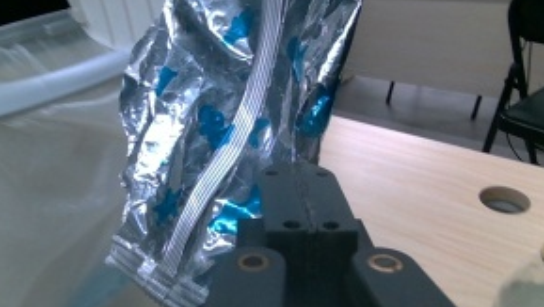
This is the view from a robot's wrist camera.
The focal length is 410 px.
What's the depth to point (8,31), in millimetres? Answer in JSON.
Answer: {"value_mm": 321}
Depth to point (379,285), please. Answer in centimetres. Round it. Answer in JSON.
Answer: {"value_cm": 6}
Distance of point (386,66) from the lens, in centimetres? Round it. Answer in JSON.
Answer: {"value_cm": 188}
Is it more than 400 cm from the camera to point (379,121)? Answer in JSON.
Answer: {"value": false}
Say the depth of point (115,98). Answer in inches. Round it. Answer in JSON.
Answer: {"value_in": 8}
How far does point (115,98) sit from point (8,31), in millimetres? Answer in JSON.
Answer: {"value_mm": 186}
